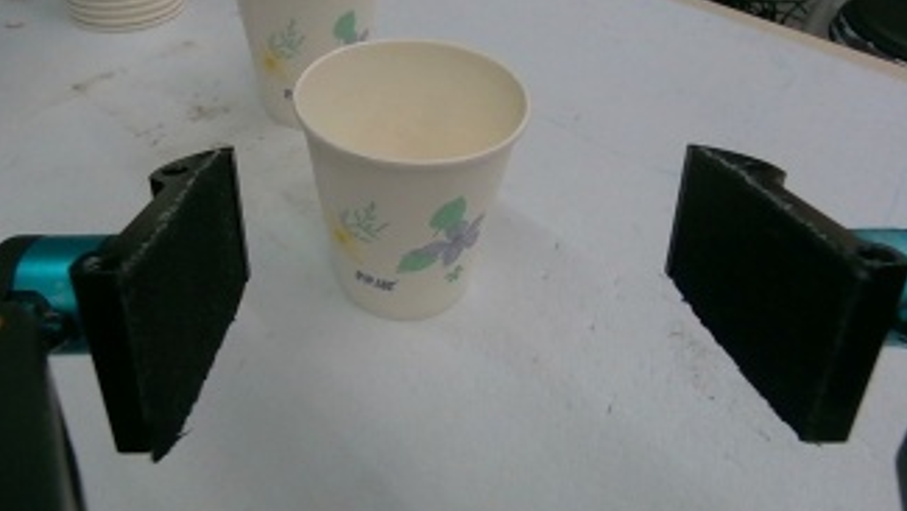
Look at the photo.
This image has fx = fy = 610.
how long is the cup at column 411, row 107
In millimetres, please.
approx. 93 mm
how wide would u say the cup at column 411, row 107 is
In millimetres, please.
approx. 61 mm
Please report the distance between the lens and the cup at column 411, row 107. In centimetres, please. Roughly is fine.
approx. 22 cm
